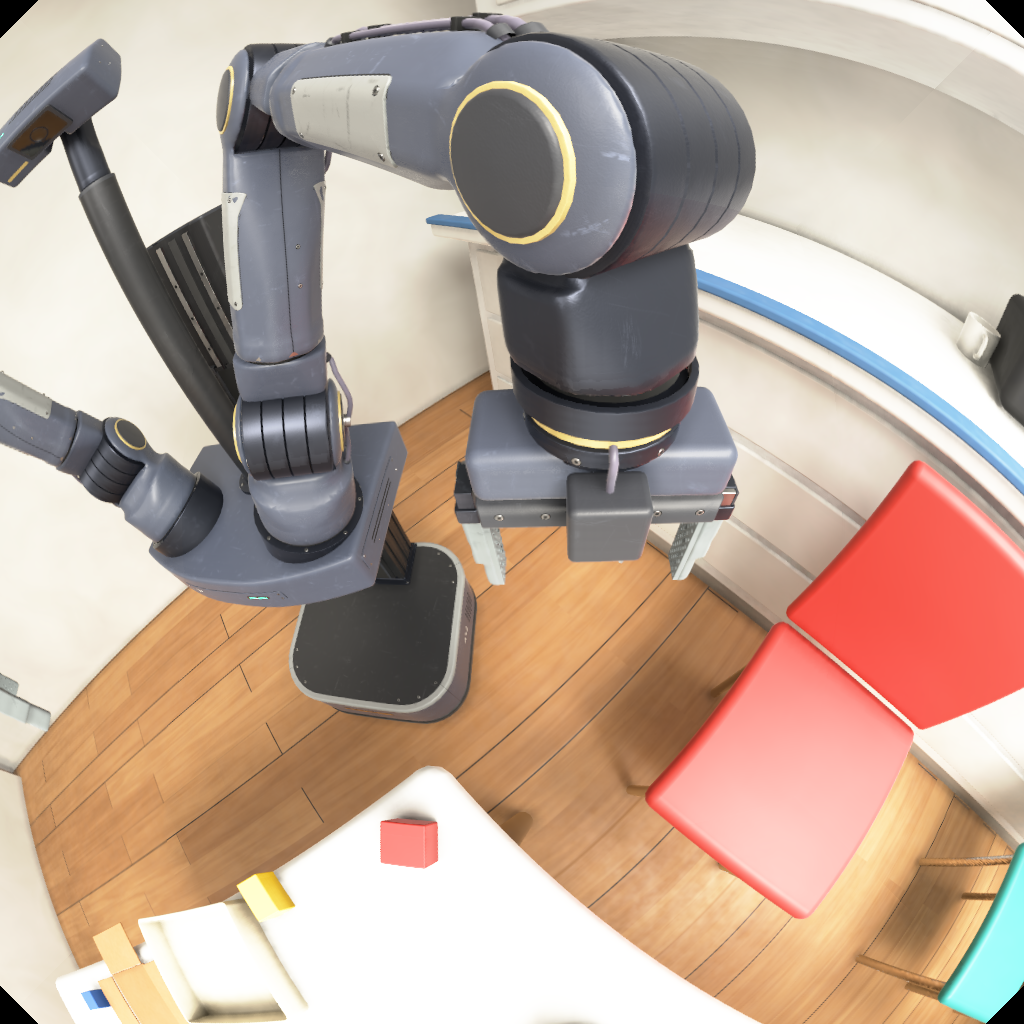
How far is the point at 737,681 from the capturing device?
0.645m

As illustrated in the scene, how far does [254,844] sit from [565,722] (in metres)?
1.081

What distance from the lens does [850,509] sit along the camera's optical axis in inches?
25.83

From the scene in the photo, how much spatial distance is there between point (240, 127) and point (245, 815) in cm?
159.0

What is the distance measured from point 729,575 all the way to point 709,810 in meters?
0.721

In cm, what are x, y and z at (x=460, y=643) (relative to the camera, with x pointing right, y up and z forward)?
(-13.0, -33.1, 101.9)

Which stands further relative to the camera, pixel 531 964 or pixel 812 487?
pixel 812 487

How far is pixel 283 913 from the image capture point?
0.852 feet

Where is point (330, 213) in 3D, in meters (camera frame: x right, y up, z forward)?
(-0.612, 1.006, 1.074)

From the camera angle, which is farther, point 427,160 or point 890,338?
point 890,338

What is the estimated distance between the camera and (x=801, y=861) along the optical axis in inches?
16.06

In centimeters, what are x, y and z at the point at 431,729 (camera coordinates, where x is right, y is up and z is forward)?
(-23.0, -62.2, 107.8)

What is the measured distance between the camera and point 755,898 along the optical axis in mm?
648

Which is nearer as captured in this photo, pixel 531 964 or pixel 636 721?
pixel 531 964

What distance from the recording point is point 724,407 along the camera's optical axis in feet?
2.566

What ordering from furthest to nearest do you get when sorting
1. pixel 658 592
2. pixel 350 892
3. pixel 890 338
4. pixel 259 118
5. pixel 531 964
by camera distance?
pixel 658 592, pixel 890 338, pixel 350 892, pixel 531 964, pixel 259 118

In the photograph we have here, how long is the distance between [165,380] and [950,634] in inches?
78.79

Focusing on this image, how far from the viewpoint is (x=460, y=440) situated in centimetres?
176.0

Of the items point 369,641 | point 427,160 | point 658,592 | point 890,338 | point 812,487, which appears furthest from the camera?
point 658,592

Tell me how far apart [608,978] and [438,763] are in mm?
893

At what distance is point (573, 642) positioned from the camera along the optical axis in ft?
3.926

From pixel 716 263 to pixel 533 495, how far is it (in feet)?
2.523

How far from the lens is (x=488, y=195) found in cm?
7.9
